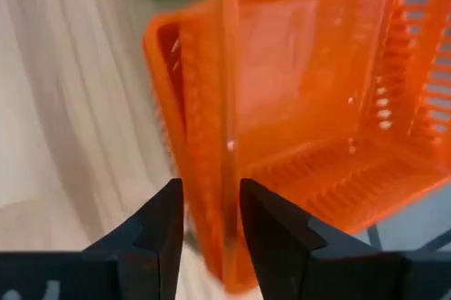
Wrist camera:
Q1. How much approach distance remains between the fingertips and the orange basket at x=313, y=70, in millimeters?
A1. about 87 mm

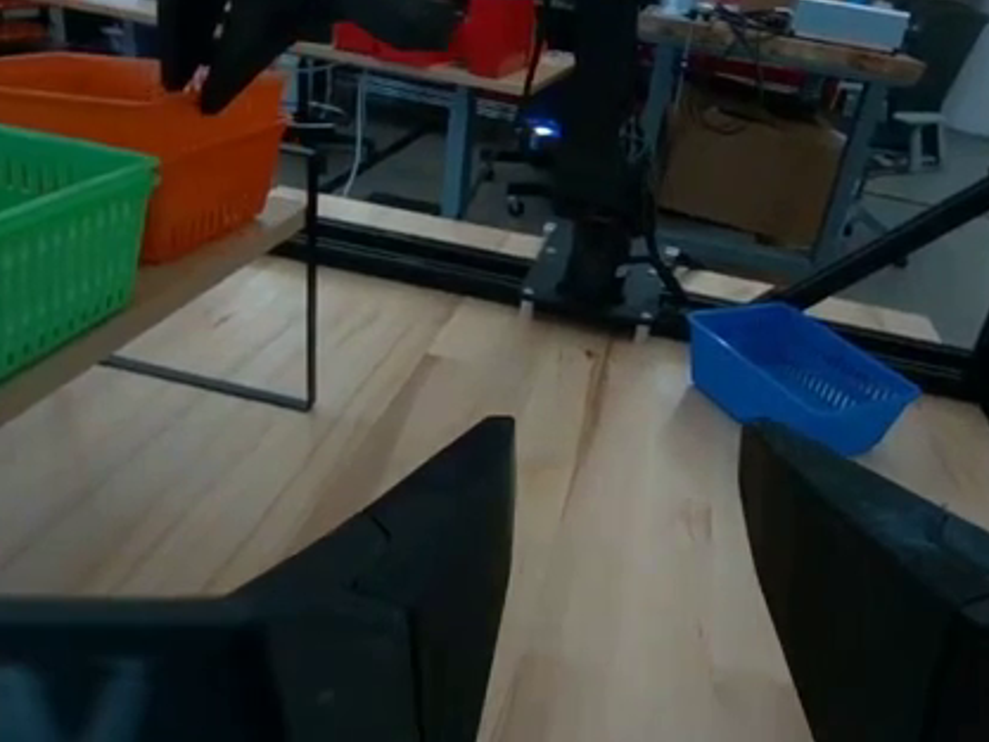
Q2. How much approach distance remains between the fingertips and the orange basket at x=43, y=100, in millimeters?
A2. about 257 mm

